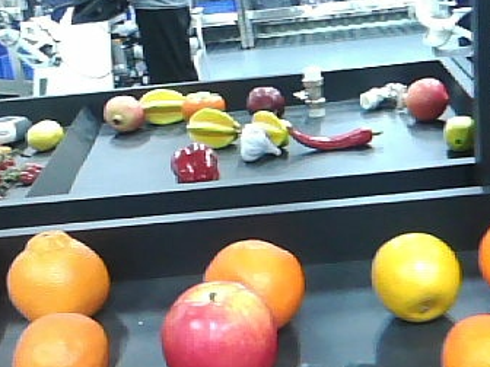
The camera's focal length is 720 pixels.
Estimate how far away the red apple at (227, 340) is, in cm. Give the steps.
True size ~ 9.2 cm
Opposite edges: (162, 340), (276, 340)
Apparent size = 276 - 162 = 114 px
Distance = focal length * true size / apparent size = 720 * 9.2 / 114 = 58.1 cm
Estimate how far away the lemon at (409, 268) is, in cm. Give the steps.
True size ~ 8.5 cm
Opposite edges: (384, 243), (448, 307)
Apparent size = sqrt((448 - 384)**2 + (307 - 243)**2) = 91 px
Distance = focal length * true size / apparent size = 720 * 8.5 / 91 = 67.3 cm
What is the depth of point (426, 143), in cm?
125.3
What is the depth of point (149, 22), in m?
3.410
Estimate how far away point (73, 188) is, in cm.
119.7
